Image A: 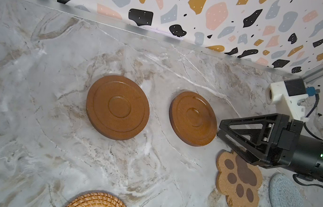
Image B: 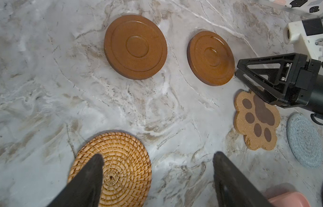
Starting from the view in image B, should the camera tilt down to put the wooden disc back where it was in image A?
no

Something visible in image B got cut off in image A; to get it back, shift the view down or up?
down

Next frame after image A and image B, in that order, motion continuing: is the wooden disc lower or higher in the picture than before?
higher

